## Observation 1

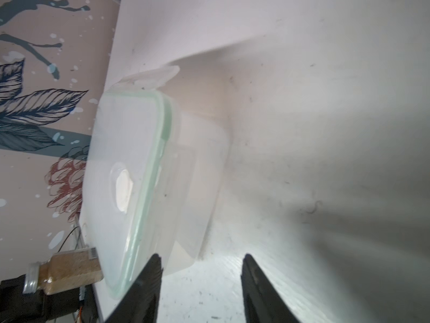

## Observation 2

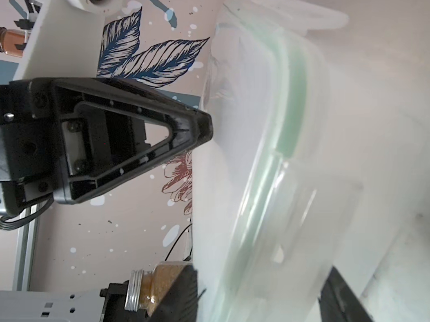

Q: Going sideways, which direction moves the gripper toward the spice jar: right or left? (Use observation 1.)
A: left
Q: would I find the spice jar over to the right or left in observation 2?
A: left
